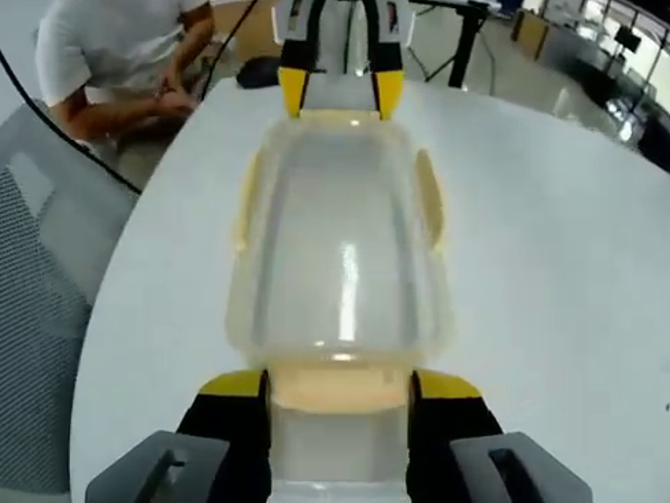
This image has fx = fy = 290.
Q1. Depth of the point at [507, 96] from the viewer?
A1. 1.976 m.

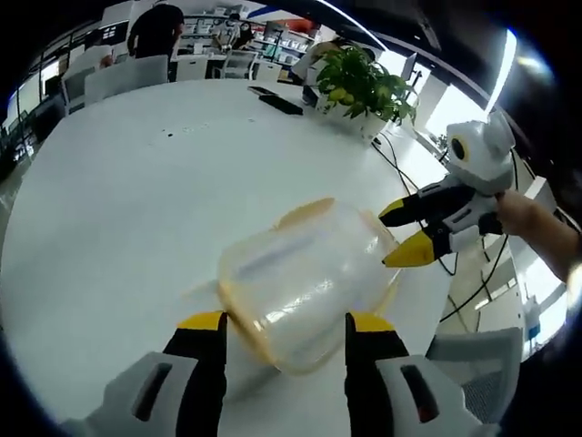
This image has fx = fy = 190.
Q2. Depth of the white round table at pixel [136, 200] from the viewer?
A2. 0.200 m.

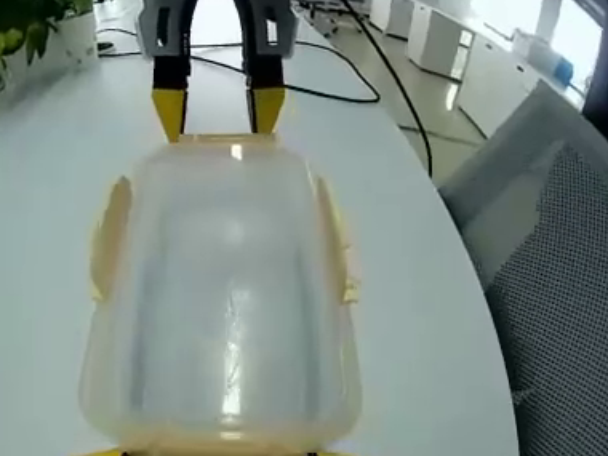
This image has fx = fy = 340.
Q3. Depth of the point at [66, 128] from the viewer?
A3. 0.336 m.

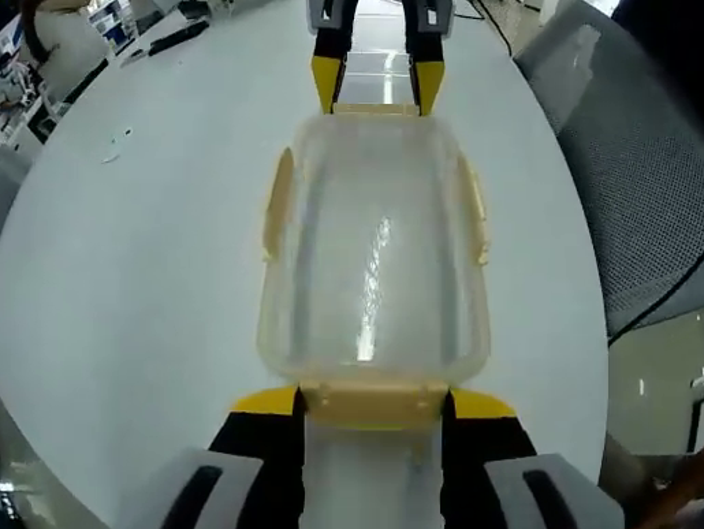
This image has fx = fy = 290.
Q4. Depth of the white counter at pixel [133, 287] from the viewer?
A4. 0.212 m.

